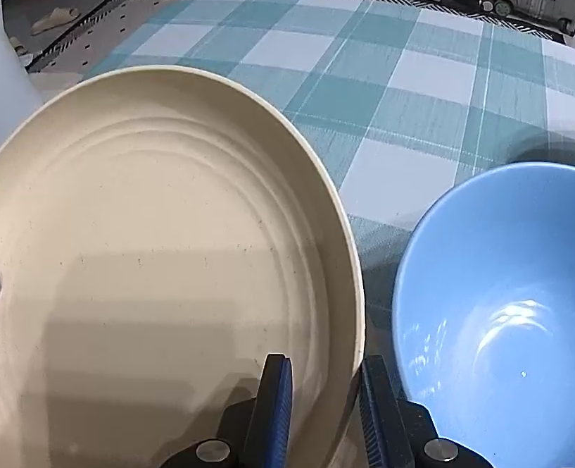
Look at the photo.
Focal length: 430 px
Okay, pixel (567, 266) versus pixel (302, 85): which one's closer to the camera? pixel (567, 266)
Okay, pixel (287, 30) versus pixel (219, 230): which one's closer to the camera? pixel (219, 230)
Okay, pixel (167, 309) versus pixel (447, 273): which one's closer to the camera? pixel (167, 309)
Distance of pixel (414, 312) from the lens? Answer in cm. about 18.4 cm
